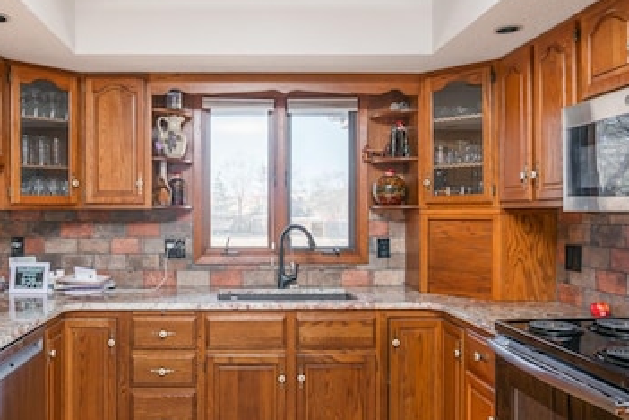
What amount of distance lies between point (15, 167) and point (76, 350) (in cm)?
106

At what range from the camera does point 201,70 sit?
3.15 m

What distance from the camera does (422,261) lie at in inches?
130

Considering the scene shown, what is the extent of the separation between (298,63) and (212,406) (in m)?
1.92

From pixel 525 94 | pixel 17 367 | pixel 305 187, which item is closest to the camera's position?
pixel 17 367

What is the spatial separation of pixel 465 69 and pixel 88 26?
81.2 inches

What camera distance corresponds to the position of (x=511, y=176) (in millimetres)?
2914

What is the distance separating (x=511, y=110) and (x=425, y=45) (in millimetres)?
552

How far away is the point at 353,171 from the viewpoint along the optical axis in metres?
3.60

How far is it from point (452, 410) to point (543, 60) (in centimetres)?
175

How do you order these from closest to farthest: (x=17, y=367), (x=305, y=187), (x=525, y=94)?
(x=17, y=367)
(x=525, y=94)
(x=305, y=187)

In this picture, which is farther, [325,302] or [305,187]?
[305,187]

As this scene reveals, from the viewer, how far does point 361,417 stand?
2.94 meters

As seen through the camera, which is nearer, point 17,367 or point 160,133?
point 17,367

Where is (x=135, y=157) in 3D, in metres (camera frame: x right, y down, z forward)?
(-1.06, -0.31, 3.08)

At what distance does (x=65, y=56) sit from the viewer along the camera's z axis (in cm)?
276

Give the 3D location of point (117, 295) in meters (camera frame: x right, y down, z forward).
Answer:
(-1.15, 0.50, 3.05)

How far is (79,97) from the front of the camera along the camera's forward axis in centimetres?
306

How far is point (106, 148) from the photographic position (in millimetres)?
3069

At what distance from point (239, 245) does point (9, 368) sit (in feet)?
5.55

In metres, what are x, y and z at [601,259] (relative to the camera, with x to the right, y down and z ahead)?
(1.33, 0.23, 2.75)

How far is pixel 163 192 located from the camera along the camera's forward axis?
10.5ft
